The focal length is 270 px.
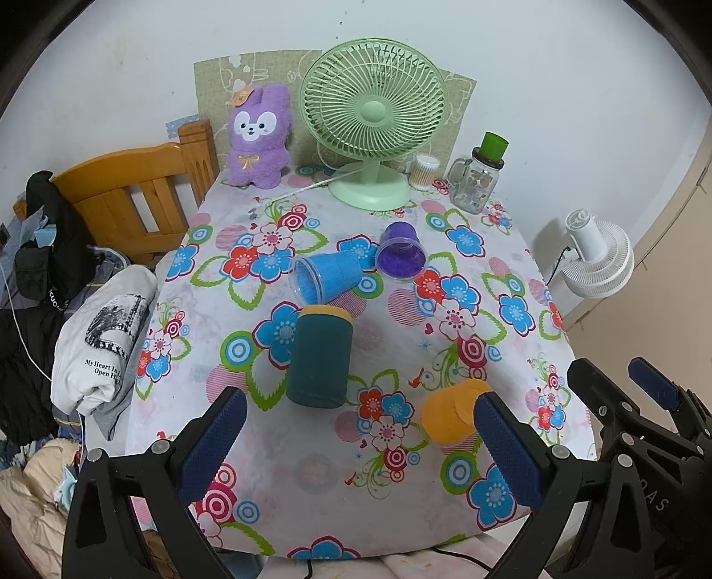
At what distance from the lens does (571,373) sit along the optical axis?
0.116 m

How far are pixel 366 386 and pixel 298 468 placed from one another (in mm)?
130

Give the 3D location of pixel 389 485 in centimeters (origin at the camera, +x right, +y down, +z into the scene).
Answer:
(3.5, 20.0, 26.7)

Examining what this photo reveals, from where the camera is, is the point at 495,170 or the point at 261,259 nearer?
the point at 261,259

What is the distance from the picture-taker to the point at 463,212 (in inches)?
22.14

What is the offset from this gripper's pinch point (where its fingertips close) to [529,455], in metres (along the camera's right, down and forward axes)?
(0.053, 0.010, -0.067)

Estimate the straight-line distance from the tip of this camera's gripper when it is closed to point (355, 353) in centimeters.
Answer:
22.3

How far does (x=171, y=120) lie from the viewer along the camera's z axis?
0.411 m

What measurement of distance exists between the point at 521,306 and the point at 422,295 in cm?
20.1

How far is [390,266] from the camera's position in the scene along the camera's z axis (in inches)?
16.68

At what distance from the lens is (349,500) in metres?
0.253

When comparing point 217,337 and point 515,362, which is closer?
point 217,337

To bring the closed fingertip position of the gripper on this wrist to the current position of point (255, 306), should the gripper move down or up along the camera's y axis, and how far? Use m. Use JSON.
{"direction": "up", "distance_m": 0.041}

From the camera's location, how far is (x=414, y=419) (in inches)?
12.35

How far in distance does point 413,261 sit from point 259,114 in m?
0.417

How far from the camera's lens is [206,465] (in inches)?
2.81

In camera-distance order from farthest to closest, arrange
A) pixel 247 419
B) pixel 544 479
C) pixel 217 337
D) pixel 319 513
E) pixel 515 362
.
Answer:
1. pixel 515 362
2. pixel 217 337
3. pixel 247 419
4. pixel 319 513
5. pixel 544 479

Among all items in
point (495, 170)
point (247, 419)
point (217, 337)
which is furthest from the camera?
point (495, 170)

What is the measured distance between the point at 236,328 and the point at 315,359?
13.8 centimetres

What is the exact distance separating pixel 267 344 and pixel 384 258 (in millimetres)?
214

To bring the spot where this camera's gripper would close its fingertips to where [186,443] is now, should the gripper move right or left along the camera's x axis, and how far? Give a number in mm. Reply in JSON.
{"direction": "left", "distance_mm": 56}

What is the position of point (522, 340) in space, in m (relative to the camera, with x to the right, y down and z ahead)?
(0.273, 0.050, 0.396)

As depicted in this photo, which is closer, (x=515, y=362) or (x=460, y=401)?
(x=460, y=401)

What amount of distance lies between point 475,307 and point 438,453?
23.8 cm

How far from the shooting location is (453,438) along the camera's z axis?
27.0cm

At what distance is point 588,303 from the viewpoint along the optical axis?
1078 mm

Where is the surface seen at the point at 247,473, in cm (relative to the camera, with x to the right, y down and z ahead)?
(-12.6, 18.5, 25.3)
